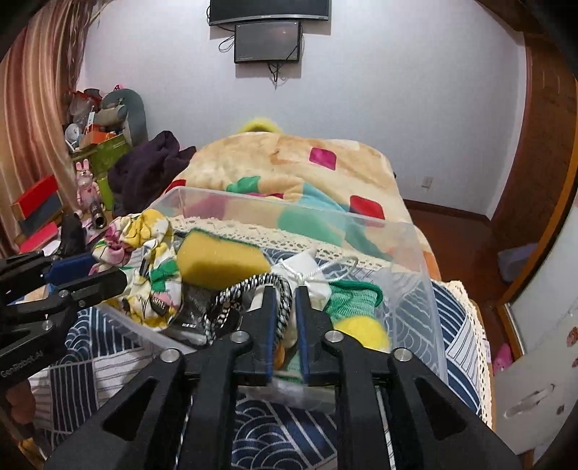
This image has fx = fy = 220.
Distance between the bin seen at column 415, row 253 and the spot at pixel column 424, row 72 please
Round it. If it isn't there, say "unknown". Somewhere around 62 in.
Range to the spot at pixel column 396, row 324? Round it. About 6 in from the camera.
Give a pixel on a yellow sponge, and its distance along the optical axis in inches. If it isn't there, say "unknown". column 217, row 260, 6 in
